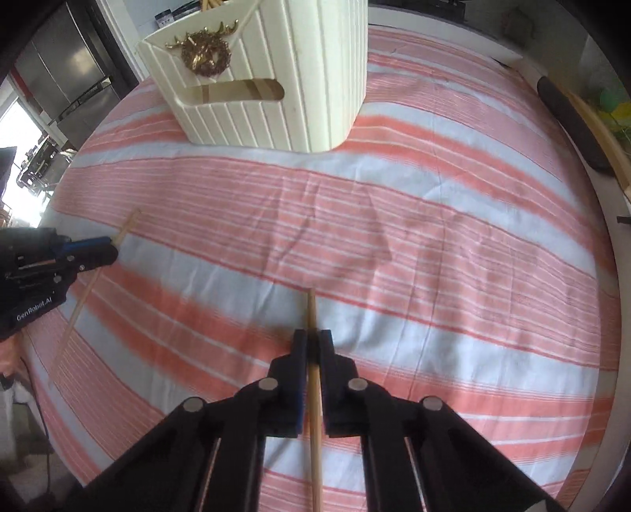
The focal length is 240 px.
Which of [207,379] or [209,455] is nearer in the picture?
[209,455]

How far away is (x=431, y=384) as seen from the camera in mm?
107

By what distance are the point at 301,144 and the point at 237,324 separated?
128mm

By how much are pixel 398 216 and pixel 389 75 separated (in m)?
0.21

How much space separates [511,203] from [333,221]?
14.6 centimetres

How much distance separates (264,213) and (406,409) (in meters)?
0.13

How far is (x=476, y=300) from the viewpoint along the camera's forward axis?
0.12m

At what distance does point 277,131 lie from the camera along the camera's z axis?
14.9 centimetres

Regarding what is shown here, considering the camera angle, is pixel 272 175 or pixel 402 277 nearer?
pixel 402 277

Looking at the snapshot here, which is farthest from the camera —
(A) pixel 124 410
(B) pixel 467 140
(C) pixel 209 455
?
(B) pixel 467 140

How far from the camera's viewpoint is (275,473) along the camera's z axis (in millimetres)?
99

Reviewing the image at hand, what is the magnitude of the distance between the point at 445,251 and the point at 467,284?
2.4cm

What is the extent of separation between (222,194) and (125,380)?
0.15 metres

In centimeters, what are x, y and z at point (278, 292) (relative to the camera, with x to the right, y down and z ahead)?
(-1.8, 1.2, 13.4)

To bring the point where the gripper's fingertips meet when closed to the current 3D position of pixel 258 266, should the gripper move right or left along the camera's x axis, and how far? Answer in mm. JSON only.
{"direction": "left", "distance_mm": 32}

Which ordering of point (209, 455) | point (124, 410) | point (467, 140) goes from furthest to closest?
1. point (467, 140)
2. point (124, 410)
3. point (209, 455)

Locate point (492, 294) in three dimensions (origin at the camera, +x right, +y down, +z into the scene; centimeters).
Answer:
(11.1, 1.4, 11.8)

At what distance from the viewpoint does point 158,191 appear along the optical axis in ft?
0.56

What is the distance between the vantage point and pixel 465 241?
13.0cm

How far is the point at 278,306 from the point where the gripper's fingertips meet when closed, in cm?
2.6

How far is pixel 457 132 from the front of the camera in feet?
0.53

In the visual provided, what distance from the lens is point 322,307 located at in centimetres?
12.9

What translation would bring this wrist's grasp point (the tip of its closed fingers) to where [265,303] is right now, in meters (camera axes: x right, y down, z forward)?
(-0.027, -0.019, 0.003)

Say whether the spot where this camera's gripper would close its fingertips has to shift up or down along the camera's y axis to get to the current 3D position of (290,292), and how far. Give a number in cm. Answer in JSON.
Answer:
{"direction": "up", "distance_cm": 2.5}

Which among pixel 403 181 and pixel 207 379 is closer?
pixel 207 379

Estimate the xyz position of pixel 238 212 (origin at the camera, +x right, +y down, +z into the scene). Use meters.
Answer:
(-0.049, -0.040, 0.154)

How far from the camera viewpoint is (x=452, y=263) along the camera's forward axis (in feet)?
0.42
